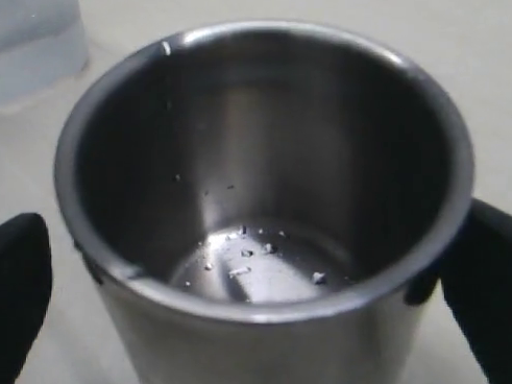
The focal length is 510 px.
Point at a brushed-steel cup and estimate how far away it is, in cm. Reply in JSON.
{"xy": [264, 177], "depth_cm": 14.5}
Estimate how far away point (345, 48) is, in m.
0.112
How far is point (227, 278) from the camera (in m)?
0.147
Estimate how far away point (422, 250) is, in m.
0.080
